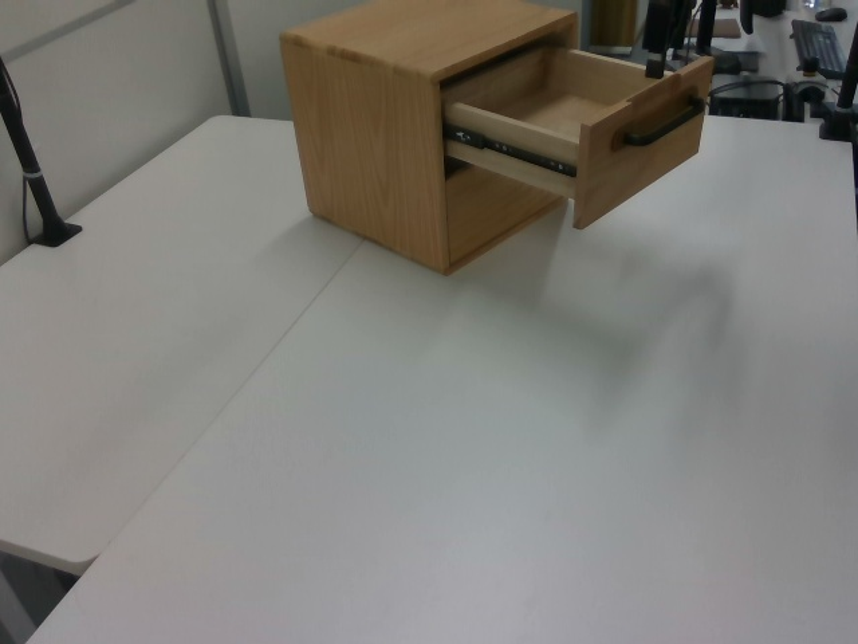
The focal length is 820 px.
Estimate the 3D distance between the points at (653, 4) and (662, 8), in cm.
1.2
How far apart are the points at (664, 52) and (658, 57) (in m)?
0.009
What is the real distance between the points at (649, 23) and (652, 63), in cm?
5.7
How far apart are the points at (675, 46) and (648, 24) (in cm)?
13.6
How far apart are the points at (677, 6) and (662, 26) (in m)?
0.047
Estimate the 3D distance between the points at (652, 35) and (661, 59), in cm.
3.2
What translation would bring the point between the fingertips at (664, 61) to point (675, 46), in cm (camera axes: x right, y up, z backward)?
2.2, 2.8, -2.6
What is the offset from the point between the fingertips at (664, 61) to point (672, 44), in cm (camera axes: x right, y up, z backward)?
1.8, 3.0, -2.7
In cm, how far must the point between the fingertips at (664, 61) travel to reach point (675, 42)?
4.4
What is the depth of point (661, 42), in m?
0.962
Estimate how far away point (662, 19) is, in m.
0.948
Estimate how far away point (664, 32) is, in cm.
95.5
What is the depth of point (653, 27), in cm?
95.8
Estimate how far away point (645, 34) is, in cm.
96.7
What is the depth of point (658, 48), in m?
0.968
